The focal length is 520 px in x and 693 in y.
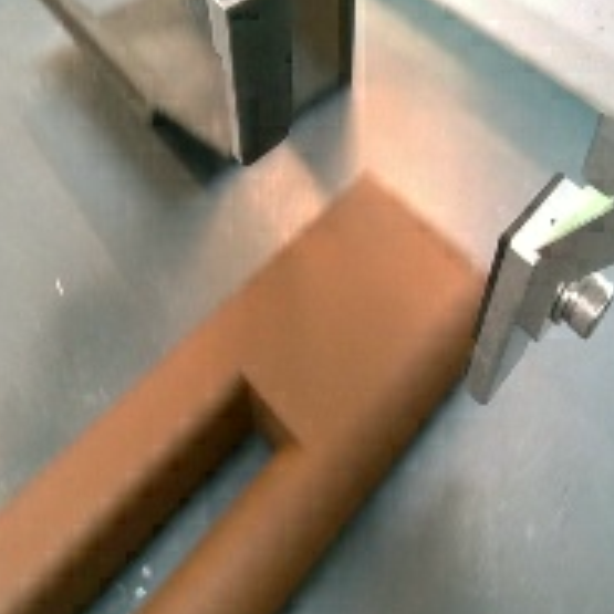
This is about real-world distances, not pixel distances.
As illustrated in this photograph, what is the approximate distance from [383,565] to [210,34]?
0.217 meters

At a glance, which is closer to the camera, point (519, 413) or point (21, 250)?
point (519, 413)

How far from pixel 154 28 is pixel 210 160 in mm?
82

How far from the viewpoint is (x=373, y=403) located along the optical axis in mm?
145

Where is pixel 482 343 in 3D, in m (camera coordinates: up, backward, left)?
(-0.007, -0.124, -0.043)

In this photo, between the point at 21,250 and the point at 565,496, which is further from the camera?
the point at 21,250

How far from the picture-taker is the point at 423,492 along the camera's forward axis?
0.155 m

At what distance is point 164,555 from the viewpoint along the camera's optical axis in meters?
0.149

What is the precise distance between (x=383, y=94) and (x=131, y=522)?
189 millimetres

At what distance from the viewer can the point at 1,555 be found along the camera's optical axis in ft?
0.417

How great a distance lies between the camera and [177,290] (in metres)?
0.199

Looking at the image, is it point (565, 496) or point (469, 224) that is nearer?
point (565, 496)

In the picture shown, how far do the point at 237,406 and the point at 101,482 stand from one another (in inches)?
1.55

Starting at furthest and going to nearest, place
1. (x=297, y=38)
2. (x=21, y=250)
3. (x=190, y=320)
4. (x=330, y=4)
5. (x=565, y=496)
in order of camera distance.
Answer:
(x=297, y=38), (x=330, y=4), (x=21, y=250), (x=190, y=320), (x=565, y=496)

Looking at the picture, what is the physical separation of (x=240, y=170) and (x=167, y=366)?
0.324 ft

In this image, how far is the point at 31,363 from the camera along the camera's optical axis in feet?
0.606

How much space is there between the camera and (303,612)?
0.459ft

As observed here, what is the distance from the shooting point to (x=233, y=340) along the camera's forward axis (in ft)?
0.513

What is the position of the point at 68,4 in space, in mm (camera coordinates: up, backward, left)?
(97, -232, 103)

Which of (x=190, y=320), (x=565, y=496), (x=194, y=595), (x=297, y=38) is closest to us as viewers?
(x=194, y=595)

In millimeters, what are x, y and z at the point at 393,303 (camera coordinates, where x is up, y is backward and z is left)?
(1, -161, -27)

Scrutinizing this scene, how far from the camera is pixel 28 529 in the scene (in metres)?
0.130

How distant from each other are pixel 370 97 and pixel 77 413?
0.169 metres
